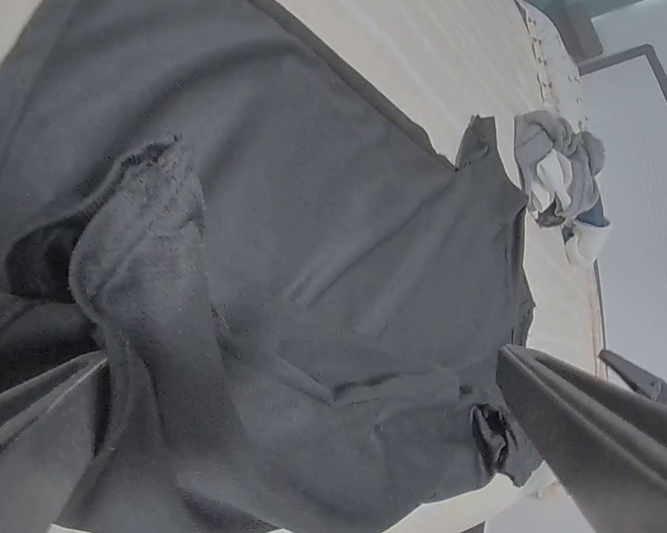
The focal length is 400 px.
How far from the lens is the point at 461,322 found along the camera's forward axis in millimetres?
377

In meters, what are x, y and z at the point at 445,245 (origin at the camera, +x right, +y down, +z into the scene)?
(0.102, -0.017, 0.366)

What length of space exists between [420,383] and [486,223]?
0.798 feet

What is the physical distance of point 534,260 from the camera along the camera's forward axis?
0.68 meters

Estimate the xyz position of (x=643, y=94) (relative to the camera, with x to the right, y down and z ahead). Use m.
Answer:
(1.277, -0.615, 1.296)

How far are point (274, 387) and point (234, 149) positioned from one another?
0.12 meters

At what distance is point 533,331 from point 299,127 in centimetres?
55.6

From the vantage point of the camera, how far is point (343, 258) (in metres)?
0.25

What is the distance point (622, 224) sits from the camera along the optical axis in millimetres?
1259

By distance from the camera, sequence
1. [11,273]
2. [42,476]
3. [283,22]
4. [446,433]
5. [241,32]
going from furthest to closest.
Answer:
[446,433] > [283,22] > [241,32] > [11,273] > [42,476]

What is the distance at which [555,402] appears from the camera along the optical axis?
77mm

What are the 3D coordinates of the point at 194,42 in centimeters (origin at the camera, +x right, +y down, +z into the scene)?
(-7.0, -10.9, 17.2)

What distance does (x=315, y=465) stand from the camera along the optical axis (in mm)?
214

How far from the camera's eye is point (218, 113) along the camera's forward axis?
0.609ft

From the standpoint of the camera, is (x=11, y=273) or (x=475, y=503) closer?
(x=11, y=273)

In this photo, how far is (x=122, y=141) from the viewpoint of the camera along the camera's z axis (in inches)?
5.69

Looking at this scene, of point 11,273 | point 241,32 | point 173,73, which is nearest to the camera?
point 11,273

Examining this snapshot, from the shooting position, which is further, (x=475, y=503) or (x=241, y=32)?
(x=475, y=503)

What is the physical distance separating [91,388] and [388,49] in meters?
0.37

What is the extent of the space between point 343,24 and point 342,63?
50 millimetres

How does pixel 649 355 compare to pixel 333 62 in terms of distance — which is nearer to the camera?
pixel 333 62

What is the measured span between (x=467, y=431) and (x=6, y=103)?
40.9cm

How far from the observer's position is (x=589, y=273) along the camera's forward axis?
3.966 feet
